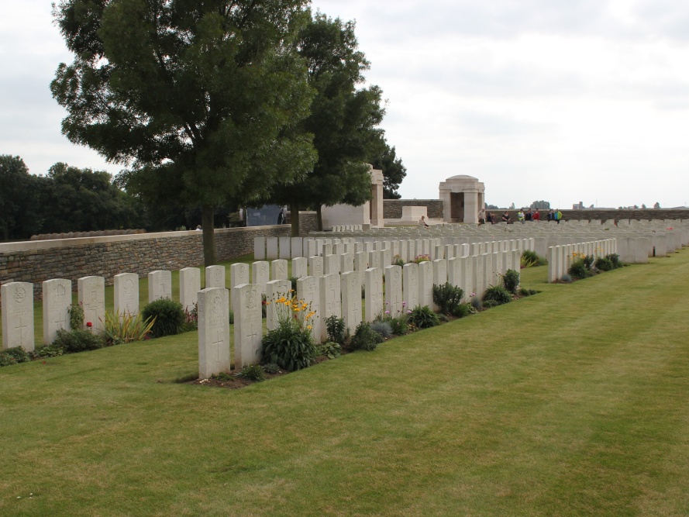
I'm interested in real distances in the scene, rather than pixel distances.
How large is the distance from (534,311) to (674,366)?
4.00 m

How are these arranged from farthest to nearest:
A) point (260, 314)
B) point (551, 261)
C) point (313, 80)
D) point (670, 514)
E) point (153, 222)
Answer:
point (153, 222)
point (313, 80)
point (551, 261)
point (260, 314)
point (670, 514)

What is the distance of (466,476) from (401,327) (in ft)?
16.3

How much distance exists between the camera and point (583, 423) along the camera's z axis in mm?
5456

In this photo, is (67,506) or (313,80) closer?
(67,506)

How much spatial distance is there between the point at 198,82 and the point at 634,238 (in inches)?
528

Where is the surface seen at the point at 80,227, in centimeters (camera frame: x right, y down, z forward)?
(-1927, -227, 5010)

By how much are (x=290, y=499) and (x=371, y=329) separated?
471 cm

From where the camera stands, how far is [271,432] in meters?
5.23

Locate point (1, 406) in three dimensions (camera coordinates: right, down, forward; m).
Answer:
(-2.95, 1.27, 5.89)

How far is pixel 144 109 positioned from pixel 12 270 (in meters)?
4.83

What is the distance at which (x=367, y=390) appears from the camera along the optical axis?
21.1 ft

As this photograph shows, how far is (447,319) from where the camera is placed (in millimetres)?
10594

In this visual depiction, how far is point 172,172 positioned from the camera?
16.7m

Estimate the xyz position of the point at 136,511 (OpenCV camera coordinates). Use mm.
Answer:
(-1191, 1444, 3918)

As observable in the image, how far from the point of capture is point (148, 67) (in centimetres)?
1568

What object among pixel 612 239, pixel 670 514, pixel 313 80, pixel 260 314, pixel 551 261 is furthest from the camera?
pixel 313 80

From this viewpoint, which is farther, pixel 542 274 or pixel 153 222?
pixel 153 222

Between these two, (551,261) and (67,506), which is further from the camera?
(551,261)

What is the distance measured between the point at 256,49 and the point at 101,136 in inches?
172

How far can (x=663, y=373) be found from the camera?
7071mm

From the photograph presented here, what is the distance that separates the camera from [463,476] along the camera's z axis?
14.6 feet

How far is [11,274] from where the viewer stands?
46.5ft
